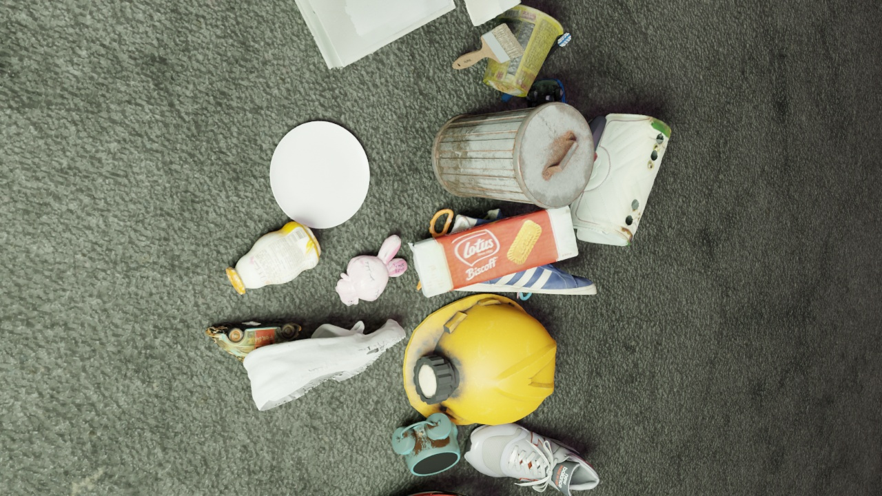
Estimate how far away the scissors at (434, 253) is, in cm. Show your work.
Edge pixels: (437, 211), (438, 294)
Actual size across the view ≈ 11.9 cm
Size in pixels = √((438 - 437)² + (294 - 211)²) = 83 px
Focal length ≈ 630 px
Distance from the camera = focal length × actual size / size in pixels = 630 × 11.9 / 83 = 90.3 cm
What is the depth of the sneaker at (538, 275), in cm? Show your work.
Edge pixels: (458, 289), (596, 289)
Actual size across the view ≈ 20.5 cm
Size in pixels = 596 - 458 = 138 px
Distance from the camera = focal length × actual size / size in pixels = 630 × 20.5 / 138 = 93.6 cm
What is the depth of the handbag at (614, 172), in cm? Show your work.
Edge pixels: (634, 114), (602, 244)
Actual size across the view ≈ 21.4 cm
Size in pixels = √((634 - 602)² + (244 - 114)²) = 134 px
Distance from the camera = focal length × actual size / size in pixels = 630 × 21.4 / 134 = 100.6 cm
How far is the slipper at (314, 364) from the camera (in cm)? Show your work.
Edge pixels: (250, 384), (400, 326)
Actual size across the view ≈ 20.1 cm
Size in pixels = √((400 - 250)² + (384 - 326)²) = 161 px
Distance from the camera = focal length × actual size / size in pixels = 630 × 20.1 / 161 = 78.7 cm
